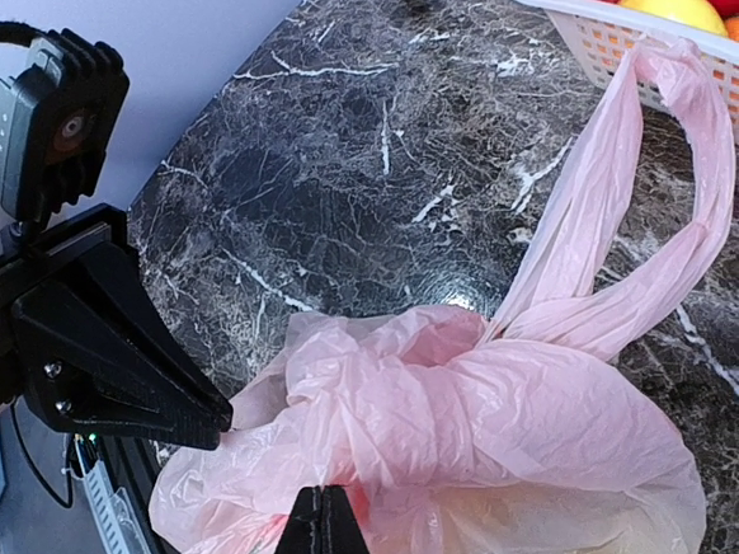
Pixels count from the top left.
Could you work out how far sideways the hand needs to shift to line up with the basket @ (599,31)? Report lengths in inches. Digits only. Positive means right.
+5.9
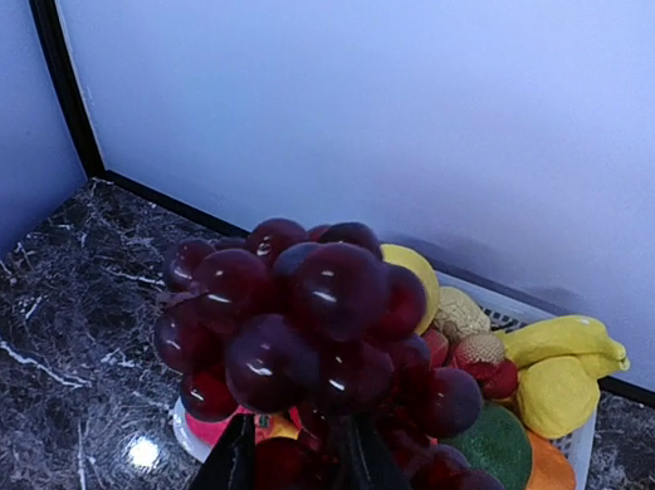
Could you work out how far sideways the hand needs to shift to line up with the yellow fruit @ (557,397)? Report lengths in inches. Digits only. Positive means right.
+8.1
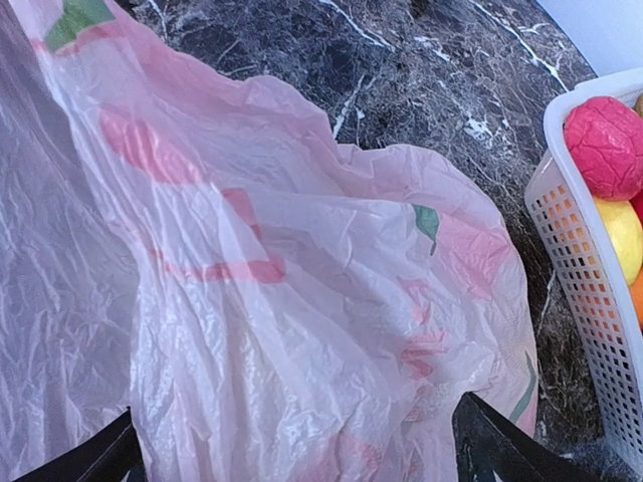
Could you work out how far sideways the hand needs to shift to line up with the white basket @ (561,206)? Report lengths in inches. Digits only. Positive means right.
+6.8
